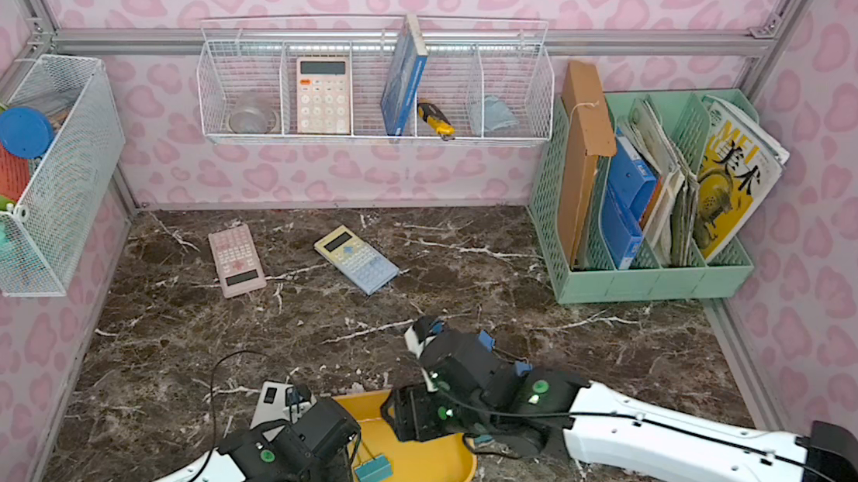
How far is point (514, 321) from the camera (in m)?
1.046
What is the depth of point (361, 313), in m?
1.061
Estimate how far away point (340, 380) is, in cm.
97.3
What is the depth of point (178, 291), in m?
1.096
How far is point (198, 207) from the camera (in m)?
1.254
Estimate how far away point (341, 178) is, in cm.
122.8
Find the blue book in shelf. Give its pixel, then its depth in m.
(403, 82), 0.896 m
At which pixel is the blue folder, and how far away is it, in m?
(631, 182), 0.979 m
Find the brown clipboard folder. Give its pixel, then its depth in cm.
(589, 137), 85.1 cm
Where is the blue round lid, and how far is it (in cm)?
(26, 133), 76.4 cm
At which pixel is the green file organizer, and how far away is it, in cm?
(643, 195), 97.7 cm
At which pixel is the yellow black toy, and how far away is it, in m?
(429, 113), 0.976 m
